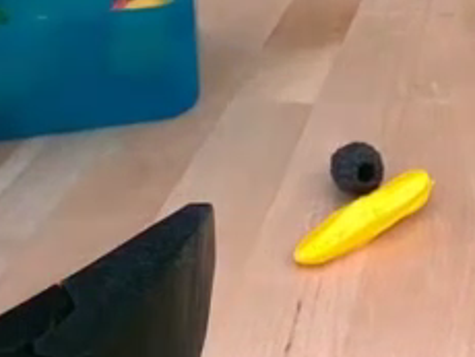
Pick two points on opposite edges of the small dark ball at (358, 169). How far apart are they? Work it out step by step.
True size ≈ 2.2 cm
Edges: (331, 169), (383, 169)
Size in pixels = 383 − 331 = 52 px
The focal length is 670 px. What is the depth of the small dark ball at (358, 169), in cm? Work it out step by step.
Depth = focal length × true size / size in pixels = 670 × 2.2 / 52 = 28.3 cm
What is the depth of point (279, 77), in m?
0.38
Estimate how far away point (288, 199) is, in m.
0.29
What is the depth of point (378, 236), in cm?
27.0
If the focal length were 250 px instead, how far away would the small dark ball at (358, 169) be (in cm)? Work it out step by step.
Depth = focal length × true size / size in pixels = 250 × 2.2 / 52 = 10.6 cm
